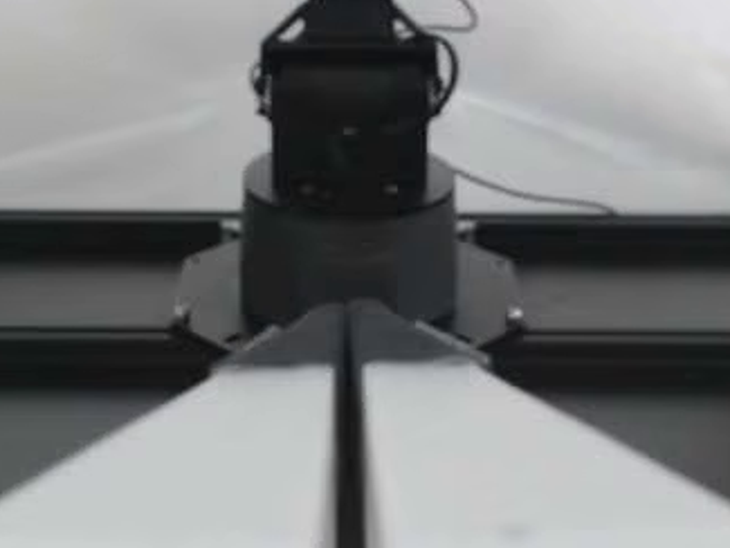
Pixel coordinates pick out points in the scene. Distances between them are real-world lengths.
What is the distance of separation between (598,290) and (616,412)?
13.7cm

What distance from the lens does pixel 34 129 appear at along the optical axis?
95.4 cm

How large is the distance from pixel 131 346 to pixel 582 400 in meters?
0.245

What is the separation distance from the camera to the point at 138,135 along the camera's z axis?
0.957 meters

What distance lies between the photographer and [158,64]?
3.074ft

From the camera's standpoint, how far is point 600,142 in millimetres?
957

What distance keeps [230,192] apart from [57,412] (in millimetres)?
272

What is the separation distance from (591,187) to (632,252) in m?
0.078

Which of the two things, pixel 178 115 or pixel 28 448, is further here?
pixel 178 115

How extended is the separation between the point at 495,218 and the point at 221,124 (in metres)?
0.194

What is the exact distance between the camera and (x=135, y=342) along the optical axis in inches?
30.78

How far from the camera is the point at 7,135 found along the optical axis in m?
0.956

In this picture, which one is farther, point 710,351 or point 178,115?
point 178,115

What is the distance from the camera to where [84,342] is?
78.1 cm

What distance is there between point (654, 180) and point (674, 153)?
2.3 cm

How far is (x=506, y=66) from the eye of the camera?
3.067 ft

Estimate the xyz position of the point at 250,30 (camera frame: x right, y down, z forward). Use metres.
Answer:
(-0.074, -0.158, 0.927)

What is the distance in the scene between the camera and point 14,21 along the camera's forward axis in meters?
0.923

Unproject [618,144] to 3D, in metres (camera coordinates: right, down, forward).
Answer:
(0.169, -0.086, 0.958)

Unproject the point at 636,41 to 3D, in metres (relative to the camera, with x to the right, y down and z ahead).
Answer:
(0.176, -0.151, 0.928)
